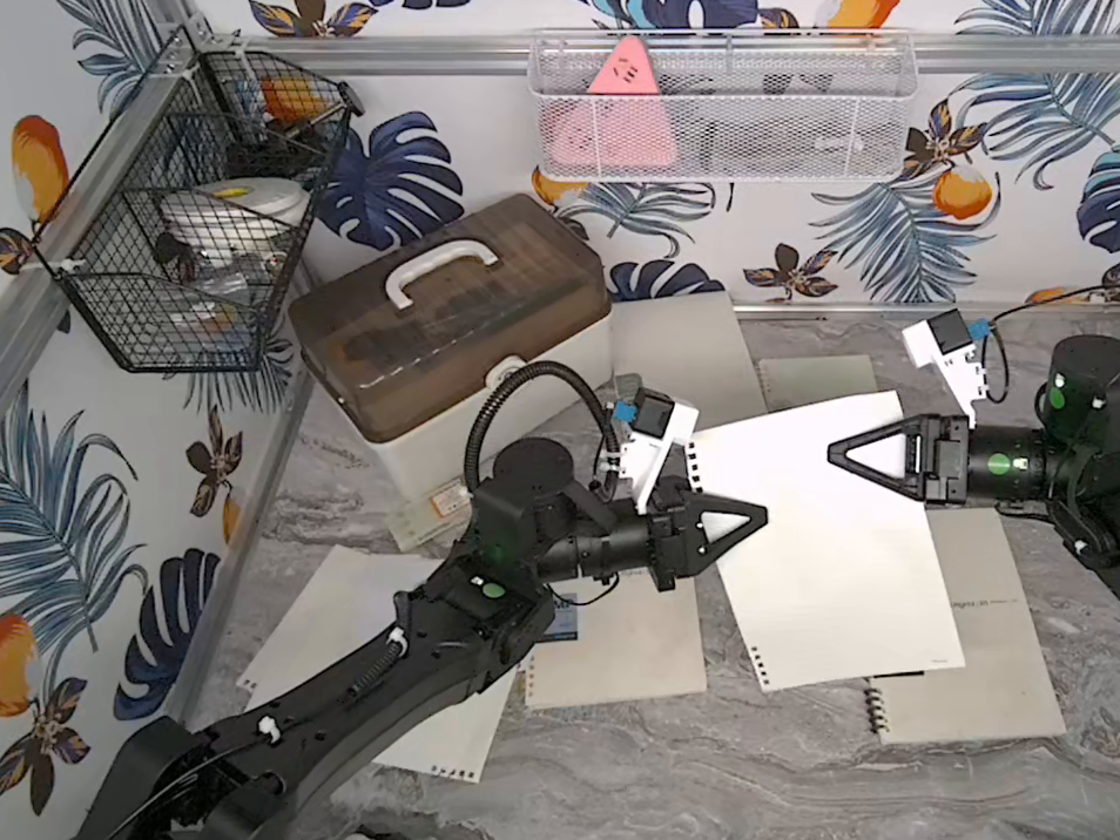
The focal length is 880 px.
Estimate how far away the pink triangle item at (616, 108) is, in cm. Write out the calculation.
True size ≈ 12.3 cm
Edges: (616, 47), (616, 170)
Apparent size = 170 - 47 = 123 px
Depth = focal length × true size / apparent size = 880 × 12.3 / 123 = 88.0 cm
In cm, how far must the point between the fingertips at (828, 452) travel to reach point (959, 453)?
10.7
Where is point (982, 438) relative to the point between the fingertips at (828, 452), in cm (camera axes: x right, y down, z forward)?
10.7, -1.2, -4.2
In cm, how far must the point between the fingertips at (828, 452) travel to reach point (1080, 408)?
18.6
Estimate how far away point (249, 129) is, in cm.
101.2
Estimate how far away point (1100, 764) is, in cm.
85.5
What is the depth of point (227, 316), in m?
0.839
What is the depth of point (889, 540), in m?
0.683
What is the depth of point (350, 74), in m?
0.964
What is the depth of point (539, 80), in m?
0.953
